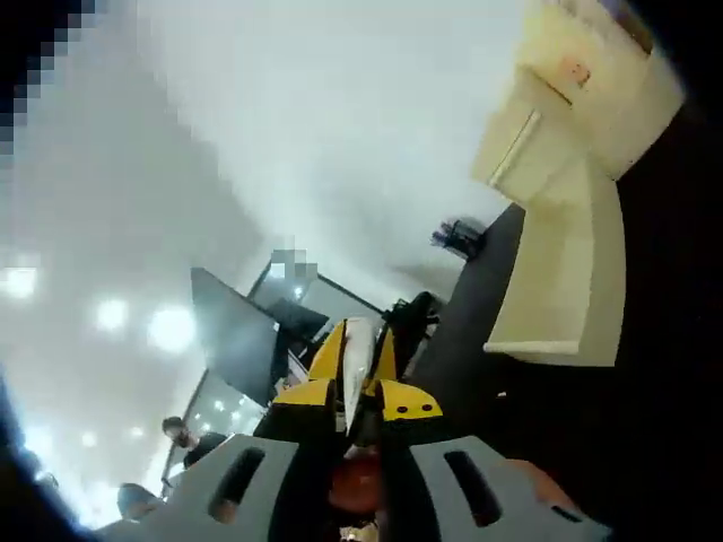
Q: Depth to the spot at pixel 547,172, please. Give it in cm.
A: 18.6 cm
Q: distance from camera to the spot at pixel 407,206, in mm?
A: 765 mm
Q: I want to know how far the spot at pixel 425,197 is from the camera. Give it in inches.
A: 26.4 in
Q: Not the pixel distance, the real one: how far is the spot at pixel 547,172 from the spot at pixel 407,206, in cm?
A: 59.0 cm
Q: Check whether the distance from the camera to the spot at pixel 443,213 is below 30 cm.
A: No
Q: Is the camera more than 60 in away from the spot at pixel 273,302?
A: Yes
